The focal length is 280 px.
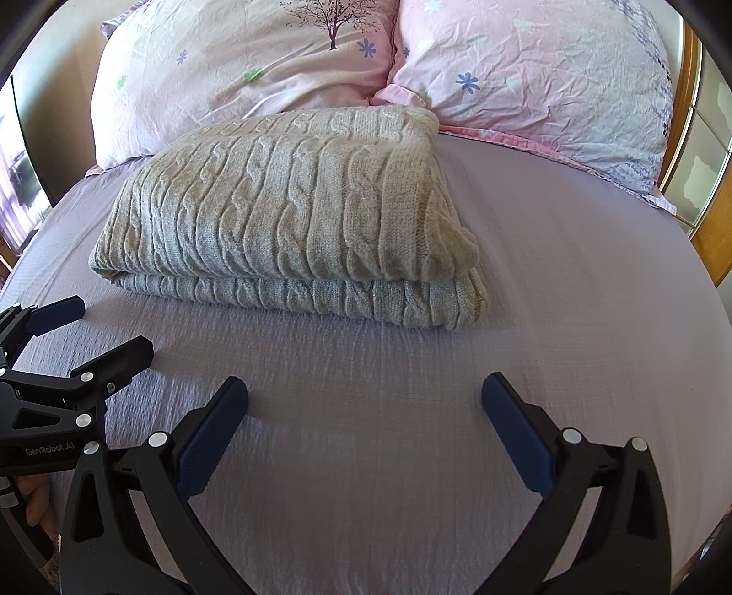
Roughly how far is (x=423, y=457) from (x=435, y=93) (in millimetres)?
336

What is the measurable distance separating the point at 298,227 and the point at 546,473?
112 mm

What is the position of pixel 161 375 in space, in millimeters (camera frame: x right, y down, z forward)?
(-107, 40, 116)

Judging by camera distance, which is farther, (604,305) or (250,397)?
(604,305)

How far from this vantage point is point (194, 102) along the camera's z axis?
0.787 ft

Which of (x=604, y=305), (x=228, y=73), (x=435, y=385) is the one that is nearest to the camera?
(x=435, y=385)

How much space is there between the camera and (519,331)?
137mm

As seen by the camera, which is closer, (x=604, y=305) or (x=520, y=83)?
(x=604, y=305)

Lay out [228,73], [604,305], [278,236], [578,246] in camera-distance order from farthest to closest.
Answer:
[228,73]
[578,246]
[604,305]
[278,236]

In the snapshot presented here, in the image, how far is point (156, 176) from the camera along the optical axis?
0.350ft

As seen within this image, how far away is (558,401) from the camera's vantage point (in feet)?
0.379

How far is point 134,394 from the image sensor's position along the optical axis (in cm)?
10.7

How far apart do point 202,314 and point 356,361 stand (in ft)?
0.291

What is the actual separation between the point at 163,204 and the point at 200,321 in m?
0.065

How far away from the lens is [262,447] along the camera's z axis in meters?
0.101

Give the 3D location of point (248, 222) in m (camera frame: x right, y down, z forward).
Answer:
(-0.044, -0.029, 0.098)

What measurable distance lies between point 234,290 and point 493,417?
13.2 centimetres

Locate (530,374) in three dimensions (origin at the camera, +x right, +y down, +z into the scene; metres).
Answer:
(0.085, 0.039, 0.124)

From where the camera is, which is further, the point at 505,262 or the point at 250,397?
the point at 505,262

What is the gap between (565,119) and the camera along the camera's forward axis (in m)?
0.216

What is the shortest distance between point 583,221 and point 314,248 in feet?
0.880

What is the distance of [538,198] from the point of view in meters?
0.222

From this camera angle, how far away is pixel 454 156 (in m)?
0.245
